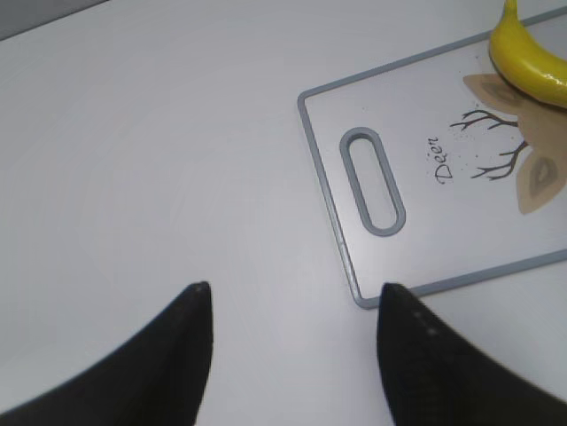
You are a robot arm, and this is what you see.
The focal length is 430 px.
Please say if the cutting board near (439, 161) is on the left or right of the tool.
right

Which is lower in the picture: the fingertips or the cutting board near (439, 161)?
the fingertips

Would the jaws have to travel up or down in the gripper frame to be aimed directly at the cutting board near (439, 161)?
down

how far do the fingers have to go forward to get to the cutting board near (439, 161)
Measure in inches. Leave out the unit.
11.4

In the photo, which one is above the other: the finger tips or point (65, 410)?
the finger tips

